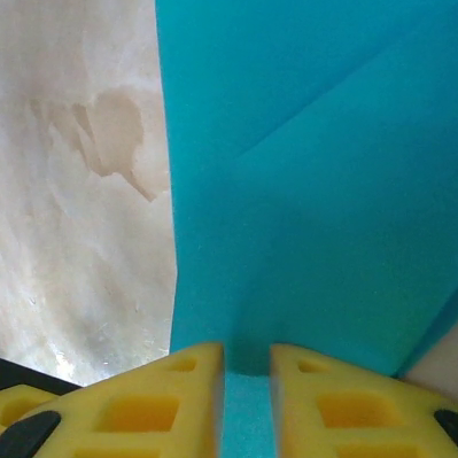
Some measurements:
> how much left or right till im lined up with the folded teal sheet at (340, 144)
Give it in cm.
right: 1.3
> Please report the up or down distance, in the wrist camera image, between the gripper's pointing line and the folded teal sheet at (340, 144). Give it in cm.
up: 4.9
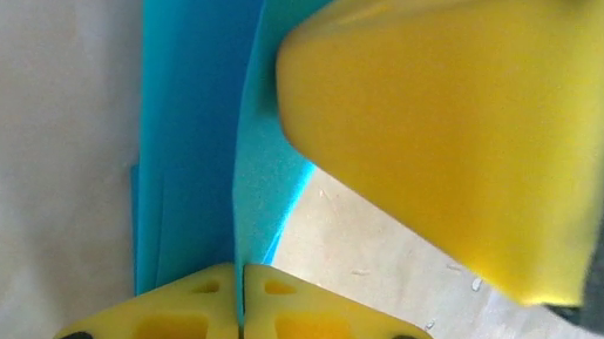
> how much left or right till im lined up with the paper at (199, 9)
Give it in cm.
left: 0.8
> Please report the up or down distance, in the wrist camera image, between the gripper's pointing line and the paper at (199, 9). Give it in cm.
up: 5.3
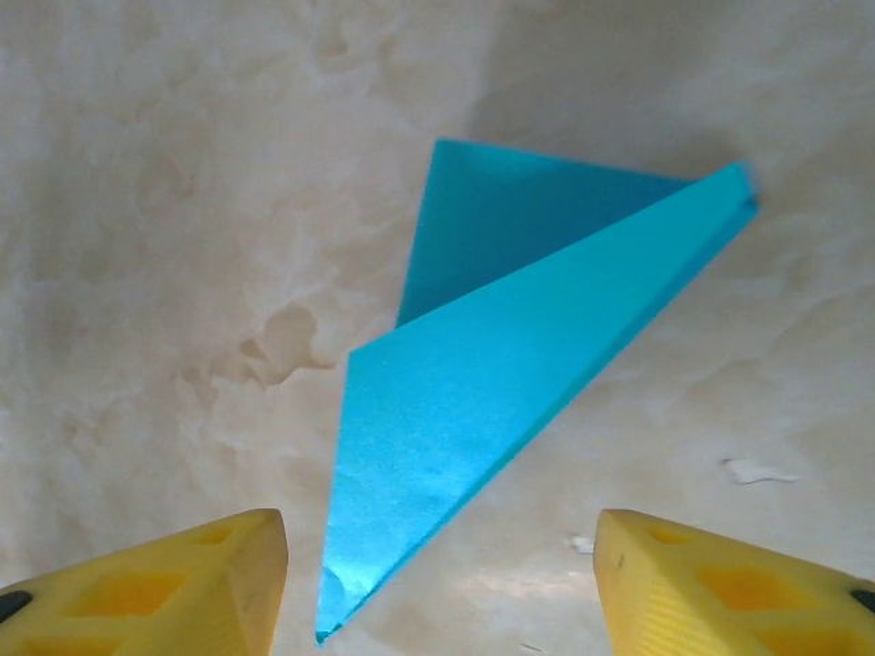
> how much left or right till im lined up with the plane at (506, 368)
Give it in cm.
right: 1.7
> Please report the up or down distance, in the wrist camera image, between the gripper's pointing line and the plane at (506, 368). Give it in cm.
up: 0.6
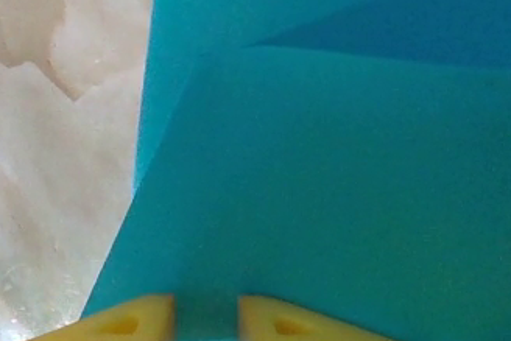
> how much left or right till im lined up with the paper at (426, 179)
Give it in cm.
right: 2.3
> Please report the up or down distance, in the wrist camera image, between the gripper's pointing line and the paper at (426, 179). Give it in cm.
up: 3.6
